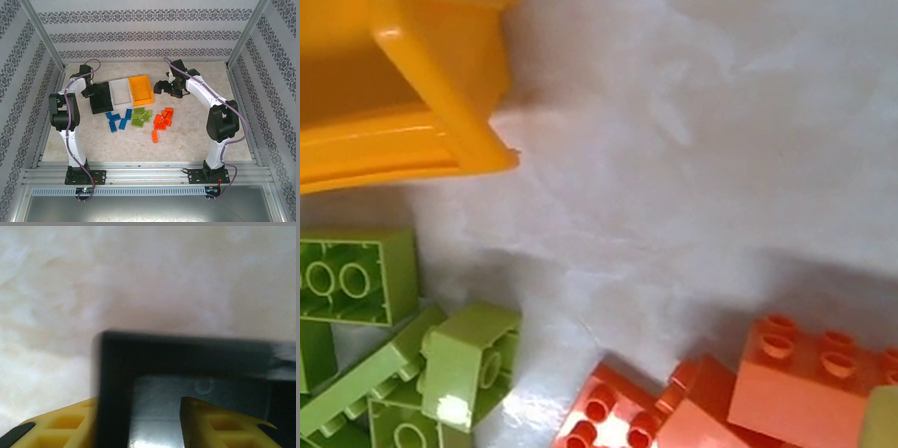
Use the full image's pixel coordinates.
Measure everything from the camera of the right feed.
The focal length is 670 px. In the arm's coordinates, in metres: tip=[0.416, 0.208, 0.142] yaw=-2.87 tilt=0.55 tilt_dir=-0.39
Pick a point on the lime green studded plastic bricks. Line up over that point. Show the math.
Lime green studded plastic bricks: pixel (333, 276)
Spot straight below the gripper: (709, 232)
Offset right in the picture ≈ -0.129 m
Offset up in the picture ≈ -0.023 m
Picture right, in the arm's axes = (cos(yaw), sin(yaw)) = (cos(-2.87), sin(-2.87)) = (-0.963, -0.268)
Picture up, in the arm's axes = (-sin(yaw), cos(yaw)) = (0.268, -0.963)
Move = offset right × picture right + offset up × picture up = -0.129 × (-0.963, -0.268) + (-0.023) × (0.268, -0.963) = (0.118, 0.057) m
Target = tip + move = (0.416, 0.208) + (0.118, 0.057) = (0.534, 0.265) m
Length of the move = √(0.118² + 0.057²) = 0.131 m
Lined up already (within 0.02 m)? 0.131 ≥ 0.02, so no
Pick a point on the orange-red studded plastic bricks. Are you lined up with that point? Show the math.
Orange-red studded plastic bricks: pixel (820, 373)
Spot straight below the gripper: (709, 232)
Offset right in the picture ≈ 0.035 m
Offset up in the picture ≈ -0.030 m
Picture right, in the arm's axes = (cos(yaw), sin(yaw)) = (cos(-2.87), sin(-2.87)) = (-0.963, -0.268)
Picture up, in the arm's axes = (-sin(yaw), cos(yaw)) = (0.268, -0.963)
Move = offset right × picture right + offset up × picture up = 0.035 × (-0.963, -0.268) + (-0.030) × (0.268, -0.963) = (-0.042, 0.020) m
Target = tip + move = (0.416, 0.208) + (-0.042, 0.020) = (0.374, 0.228) m
Length of the move = √((-0.042)² + 0.020²) = 0.047 m
Lined up (within 0.02 m)? 0.047 ≥ 0.02, so no
